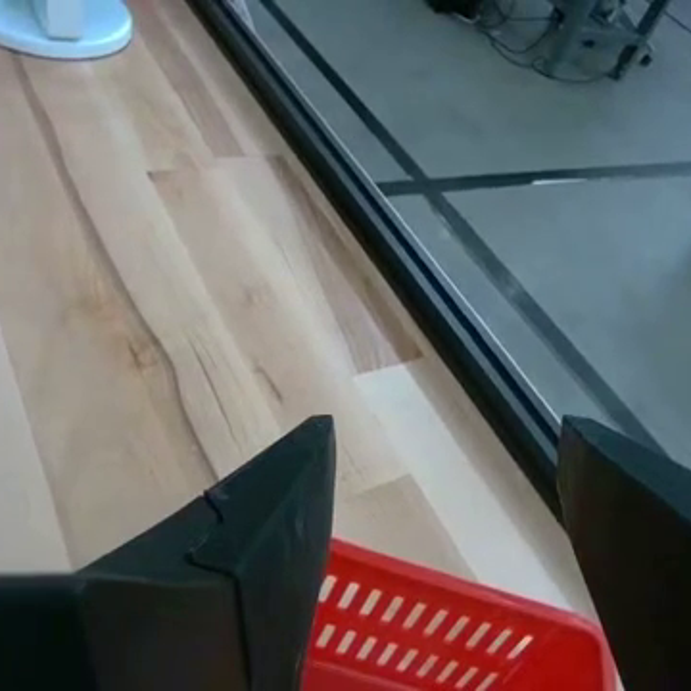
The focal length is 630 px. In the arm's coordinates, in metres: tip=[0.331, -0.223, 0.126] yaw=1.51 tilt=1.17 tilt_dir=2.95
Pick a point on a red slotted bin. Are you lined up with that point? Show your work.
Red slotted bin: at (423, 624)
Where the gripper would land if lowered vertically: (309, 688)
Offset right in the image ≈ 0.027 m
Offset up in the image ≈ 0.010 m
Image right, in the arm's axes = (cos(yaw), sin(yaw)) = (cos(1.51), sin(1.51)) = (0.061, 0.998)
Image up, in the arm's axes = (-sin(yaw), cos(yaw)) = (-0.998, 0.061)
Move = offset right × image right + offset up × image up = 0.027 × (0.061, 0.998) + 0.010 × (-0.998, 0.061) = (-0.008, 0.028) m
Goal = tip + move = (0.331, -0.223) + (-0.008, 0.028) = (0.323, -0.195) m
Length of the move = √((-0.008)² + 0.028²) = 0.029 m
Lined up (within 0.02 m)? 0.029 ≥ 0.02, so no
